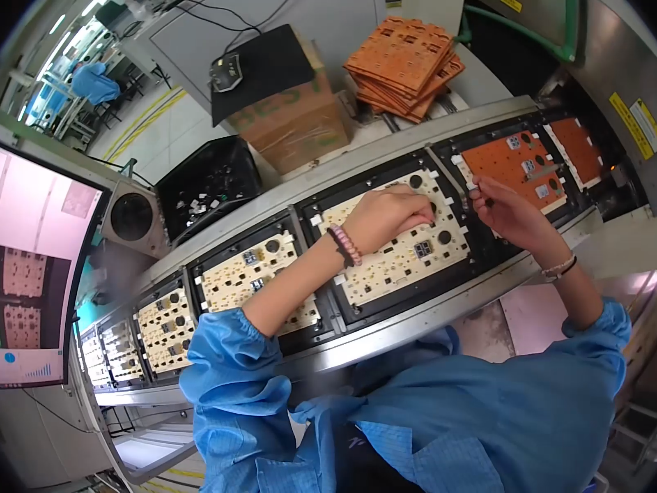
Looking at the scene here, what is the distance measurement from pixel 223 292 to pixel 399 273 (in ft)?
1.056

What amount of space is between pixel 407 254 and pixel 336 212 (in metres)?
0.136

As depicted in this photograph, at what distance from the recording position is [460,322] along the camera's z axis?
3.208 feet

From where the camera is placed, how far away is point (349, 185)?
0.415 metres

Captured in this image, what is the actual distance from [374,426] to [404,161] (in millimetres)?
395

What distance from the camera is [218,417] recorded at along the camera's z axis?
0.214 metres

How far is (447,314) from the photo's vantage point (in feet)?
1.124

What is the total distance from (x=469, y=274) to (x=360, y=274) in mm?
176

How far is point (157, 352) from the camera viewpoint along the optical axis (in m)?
0.472

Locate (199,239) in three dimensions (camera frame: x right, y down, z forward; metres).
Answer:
(-0.266, -0.017, 0.472)

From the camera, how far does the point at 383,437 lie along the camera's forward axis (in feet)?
0.620

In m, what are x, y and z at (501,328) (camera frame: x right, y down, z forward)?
(0.805, 0.375, 0.920)

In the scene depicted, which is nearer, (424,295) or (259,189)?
(424,295)

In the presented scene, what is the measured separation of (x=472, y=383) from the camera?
0.769 ft

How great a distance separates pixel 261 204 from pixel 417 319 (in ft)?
1.087

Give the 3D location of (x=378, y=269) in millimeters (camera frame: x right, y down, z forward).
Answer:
(78, 36, 390)

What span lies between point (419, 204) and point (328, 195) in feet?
0.567

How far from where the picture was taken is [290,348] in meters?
0.398

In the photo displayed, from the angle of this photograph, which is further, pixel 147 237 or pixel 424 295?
pixel 147 237

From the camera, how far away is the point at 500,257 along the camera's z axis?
336 mm
